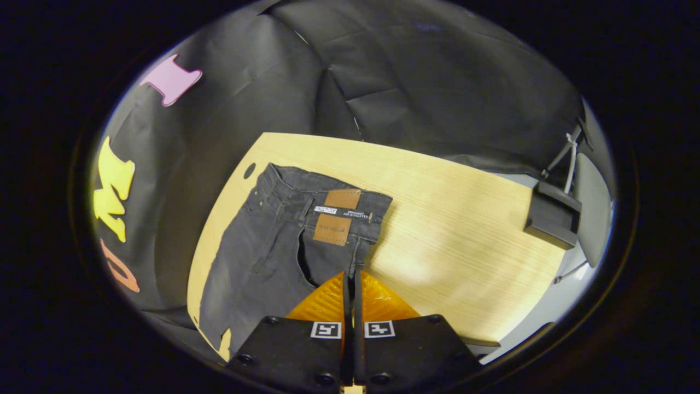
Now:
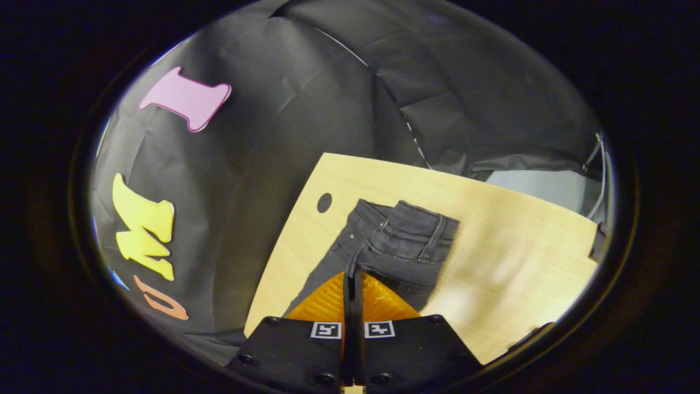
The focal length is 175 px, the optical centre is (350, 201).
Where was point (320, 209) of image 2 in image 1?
[245, 176]
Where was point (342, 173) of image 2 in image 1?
[267, 147]
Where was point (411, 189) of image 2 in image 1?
[305, 153]
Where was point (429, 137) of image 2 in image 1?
[372, 129]
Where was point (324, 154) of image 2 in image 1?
[263, 133]
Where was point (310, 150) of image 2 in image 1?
[252, 130]
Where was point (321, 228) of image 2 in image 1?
[242, 191]
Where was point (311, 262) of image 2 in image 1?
[227, 222]
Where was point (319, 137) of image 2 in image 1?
[262, 119]
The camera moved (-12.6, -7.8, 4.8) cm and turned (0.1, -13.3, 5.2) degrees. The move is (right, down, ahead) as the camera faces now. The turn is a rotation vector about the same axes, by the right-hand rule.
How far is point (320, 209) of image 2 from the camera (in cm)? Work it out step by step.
Match in image 1: (245, 176)
Lens distortion: too large to triangulate
Depth by eye: about 44.6 cm
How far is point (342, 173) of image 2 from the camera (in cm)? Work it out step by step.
Match in image 1: (267, 147)
Lens distortion: too large to triangulate
Depth by eye: about 44.5 cm
